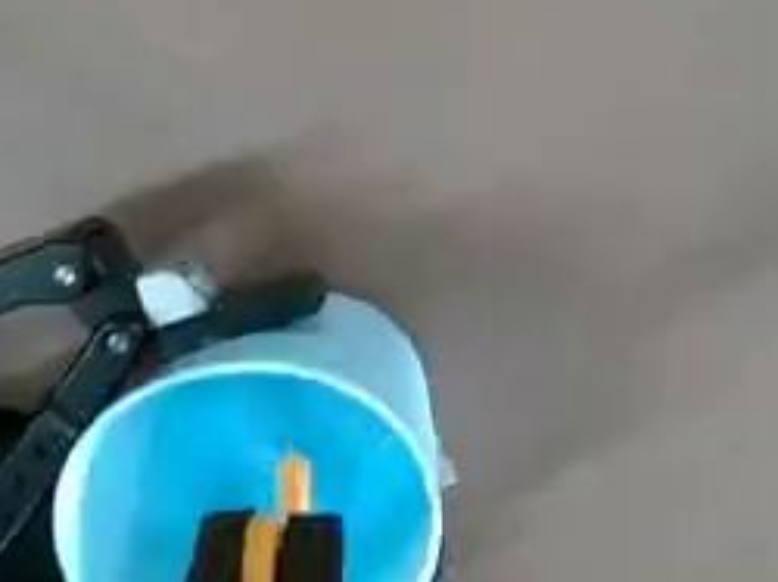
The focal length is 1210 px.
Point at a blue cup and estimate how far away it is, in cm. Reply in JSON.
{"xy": [331, 387], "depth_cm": 25.5}
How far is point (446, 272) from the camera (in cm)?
31.7
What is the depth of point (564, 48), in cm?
30.4
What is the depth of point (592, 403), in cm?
31.4
